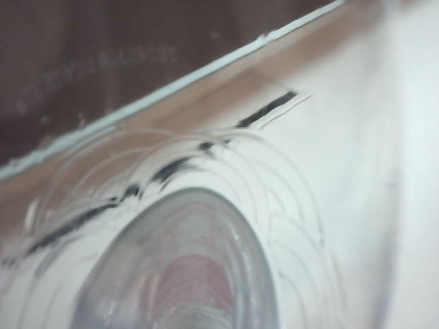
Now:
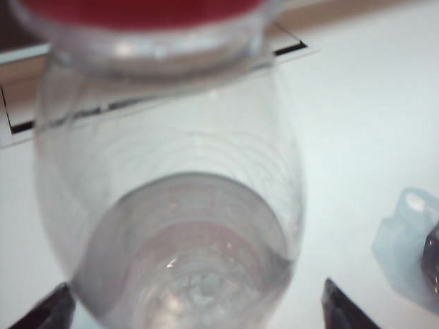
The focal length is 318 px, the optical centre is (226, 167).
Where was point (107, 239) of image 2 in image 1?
out of view
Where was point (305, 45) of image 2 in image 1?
[296, 93]
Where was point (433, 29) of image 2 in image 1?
[433, 40]
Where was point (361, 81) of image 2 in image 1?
[366, 122]
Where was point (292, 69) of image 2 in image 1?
[287, 126]
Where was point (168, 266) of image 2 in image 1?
out of view
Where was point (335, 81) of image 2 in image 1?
[337, 129]
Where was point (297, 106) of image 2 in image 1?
[301, 171]
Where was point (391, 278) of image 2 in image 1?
out of view
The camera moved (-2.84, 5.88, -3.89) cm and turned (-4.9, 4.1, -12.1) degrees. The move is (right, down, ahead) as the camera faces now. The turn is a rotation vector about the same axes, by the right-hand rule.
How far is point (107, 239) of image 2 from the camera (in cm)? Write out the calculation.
Match in image 1: out of view, so can't triangulate
Depth by eye ~ 24.3 cm
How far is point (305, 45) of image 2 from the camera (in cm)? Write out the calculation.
Match in image 1: (296, 93)
Lens distortion: small
With the camera's turn undone = (296, 93) rotated by (4.9, -4.1, 12.1) degrees = (291, 79)
Disparity in y = 79 - 45 = 34 px
Pixels from centre = 79 - 167 = -88 px
Depth = (focal length * move down - pixels from centre * move ahead) / disparity = (318 * 5.88 - (-88) * (-3.89)) / 34 = (1869.84 - 342.32) / 34 = 1527.52 / 34 = 44.9 cm
